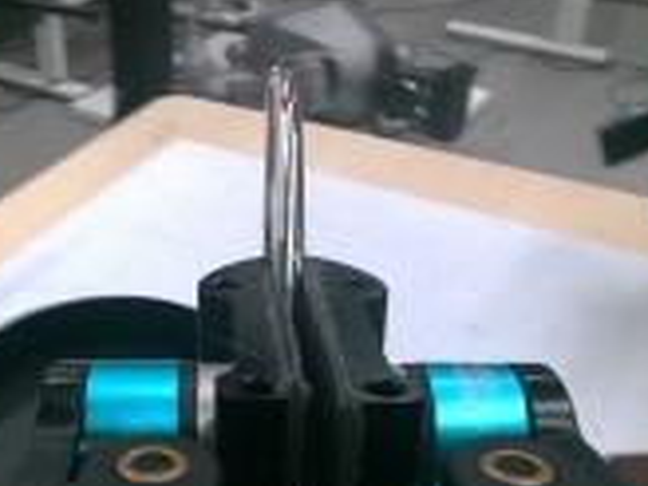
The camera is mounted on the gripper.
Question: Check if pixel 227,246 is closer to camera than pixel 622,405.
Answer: no

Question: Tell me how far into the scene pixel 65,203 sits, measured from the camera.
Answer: 57.7 cm

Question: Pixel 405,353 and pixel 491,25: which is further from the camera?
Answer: pixel 491,25

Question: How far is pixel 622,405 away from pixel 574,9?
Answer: 242.9 cm

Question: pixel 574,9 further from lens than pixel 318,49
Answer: yes

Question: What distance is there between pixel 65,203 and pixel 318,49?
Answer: 148.4 cm

